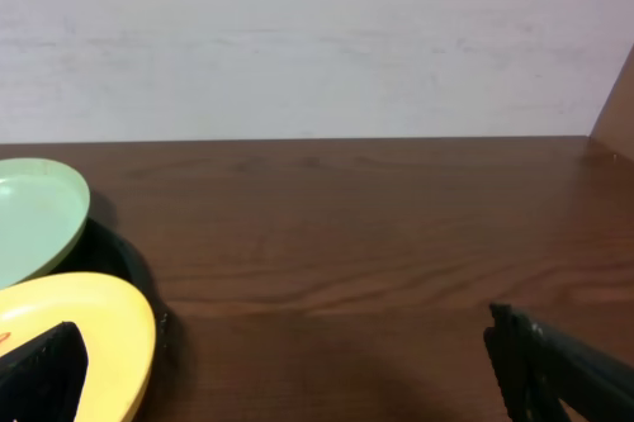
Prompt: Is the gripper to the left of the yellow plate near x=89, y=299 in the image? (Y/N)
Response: N

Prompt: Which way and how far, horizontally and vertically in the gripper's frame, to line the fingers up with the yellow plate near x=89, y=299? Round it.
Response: 14 cm left; 12 cm down

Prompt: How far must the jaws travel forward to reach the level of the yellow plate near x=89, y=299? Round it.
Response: around 17 cm

